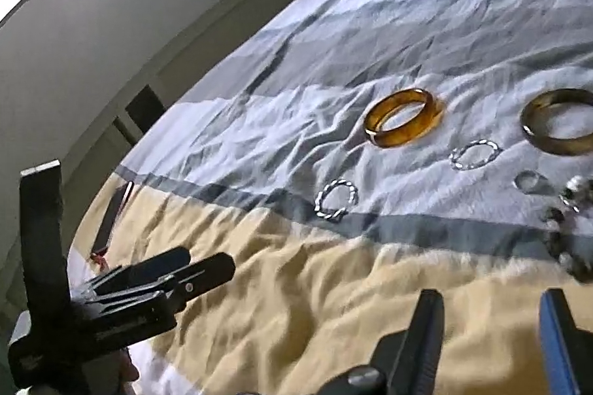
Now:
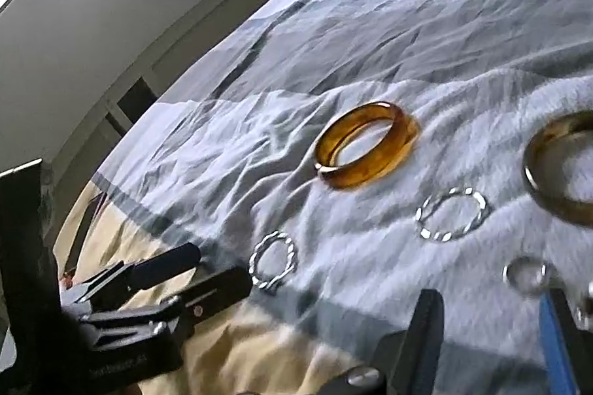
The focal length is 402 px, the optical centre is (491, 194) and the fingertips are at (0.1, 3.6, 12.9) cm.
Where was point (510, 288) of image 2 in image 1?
[517, 190]
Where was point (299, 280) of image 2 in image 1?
[361, 207]
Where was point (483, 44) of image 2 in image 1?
[485, 48]
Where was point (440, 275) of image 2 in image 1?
[471, 186]
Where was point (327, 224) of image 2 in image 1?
[381, 169]
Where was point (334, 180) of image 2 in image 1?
[383, 141]
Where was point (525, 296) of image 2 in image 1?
[527, 193]
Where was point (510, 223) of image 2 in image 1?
[514, 155]
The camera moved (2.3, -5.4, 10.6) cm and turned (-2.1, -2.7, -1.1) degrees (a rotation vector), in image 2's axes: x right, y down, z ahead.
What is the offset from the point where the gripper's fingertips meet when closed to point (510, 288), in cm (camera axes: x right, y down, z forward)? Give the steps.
In image 1: (517, 190)
Lens distortion: small
Corrected for the turn = (517, 190) rotated by (2.1, 2.7, 1.1) degrees = (536, 176)
Disparity in y = 176 - 288 = -112 px
Pixels from centre = 176 - 194 = -18 px
Depth = (focal length × move down - pixels from centre × move ahead) / disparity = (402 × (-5.4) - (-18) × 10.6) / (-112) = (-2170.8 - (-190.8)) / (-112) = -1980 / (-112) = 17.7 cm
Right of the camera = (x - centre x) × depth / focal length = (510 - 491) × 17.7 / 402 = 0.8 cm
Down from the camera = (y - centre y) × depth / focal length = (288 - 194) × 17.7 / 402 = 4.1 cm
From the fingertips = (right, down, depth) - fingertips = (0.8, 4.1, 17.7) - (0.1, 3.6, 12.9) = (0.7, 0.5, 4.8) cm
Would closing now pinch that exact spot? no
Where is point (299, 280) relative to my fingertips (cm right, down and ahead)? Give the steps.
In image 1: (361, 207)
Lens distortion: too large to triangulate
Estimated depth ≈ 21.3 cm
Right of the camera ≈ -11.3 cm
Down from the camera ≈ 5.1 cm
From the fingertips = (right, down, depth) - fingertips = (-11.3, 5.1, 21.3) - (0.1, 3.6, 12.9) = (-11.4, 1.5, 8.4) cm
Would closing now pinch that exact spot? no
